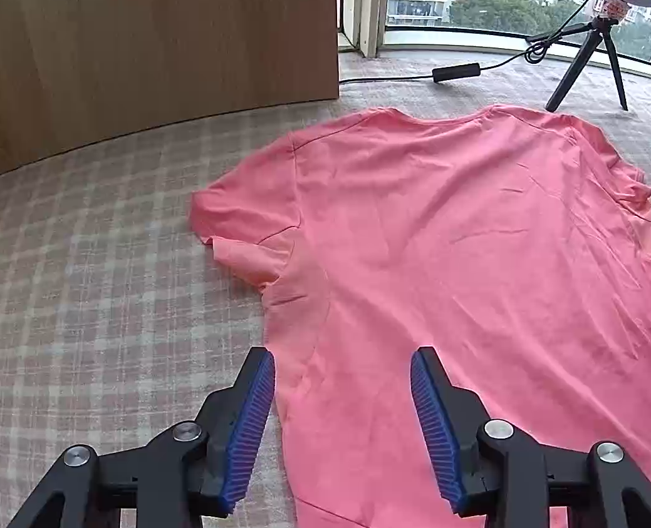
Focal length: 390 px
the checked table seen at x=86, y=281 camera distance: 0.31 metres.
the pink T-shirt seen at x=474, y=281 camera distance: 0.31 metres.
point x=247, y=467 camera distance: 0.08 metres.
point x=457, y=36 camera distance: 0.55 metres.
